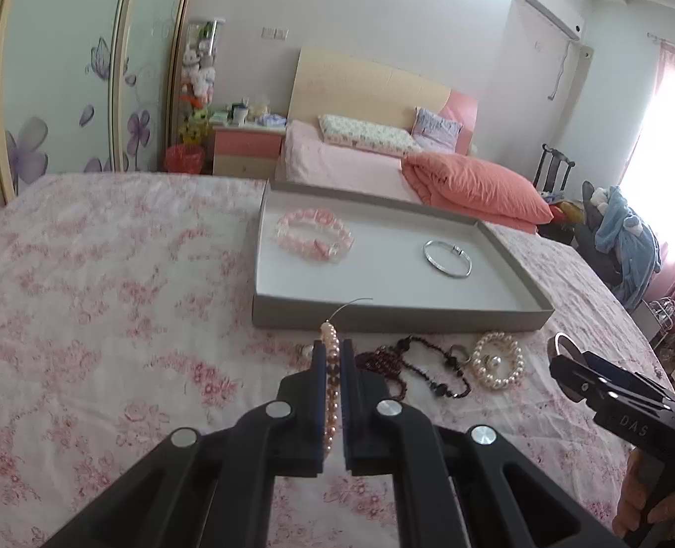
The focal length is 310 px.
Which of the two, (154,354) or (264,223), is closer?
(154,354)

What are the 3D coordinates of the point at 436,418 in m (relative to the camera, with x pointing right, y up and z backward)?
(0.071, -0.104, -0.194)

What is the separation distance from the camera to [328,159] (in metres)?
1.477

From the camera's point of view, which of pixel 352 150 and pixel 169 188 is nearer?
pixel 169 188

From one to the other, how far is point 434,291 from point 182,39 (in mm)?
2194

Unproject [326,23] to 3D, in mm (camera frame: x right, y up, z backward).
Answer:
(-67, 1714, -1563)

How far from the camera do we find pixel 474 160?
1343 millimetres

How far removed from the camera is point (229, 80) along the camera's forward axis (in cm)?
171.0

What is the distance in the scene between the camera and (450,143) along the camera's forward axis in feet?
6.817

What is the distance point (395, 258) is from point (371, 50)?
6.936 feet

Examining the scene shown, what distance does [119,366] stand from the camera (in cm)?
16.2

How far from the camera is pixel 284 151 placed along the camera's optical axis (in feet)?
5.450

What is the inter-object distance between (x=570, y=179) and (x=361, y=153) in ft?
7.270

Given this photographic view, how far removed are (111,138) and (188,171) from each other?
2.023 feet

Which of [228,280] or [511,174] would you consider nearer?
[228,280]

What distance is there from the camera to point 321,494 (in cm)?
13.9

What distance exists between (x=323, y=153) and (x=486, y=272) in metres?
1.340

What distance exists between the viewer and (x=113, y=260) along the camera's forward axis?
0.234 metres

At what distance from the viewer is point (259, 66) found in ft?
5.563

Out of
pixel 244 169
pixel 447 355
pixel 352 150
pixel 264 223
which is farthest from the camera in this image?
pixel 244 169

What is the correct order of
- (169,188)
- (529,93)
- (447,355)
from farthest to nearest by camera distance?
(529,93), (169,188), (447,355)

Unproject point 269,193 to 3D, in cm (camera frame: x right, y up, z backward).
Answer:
(-8.3, 9.9, -35.9)

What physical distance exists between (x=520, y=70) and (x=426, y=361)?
295.0 cm
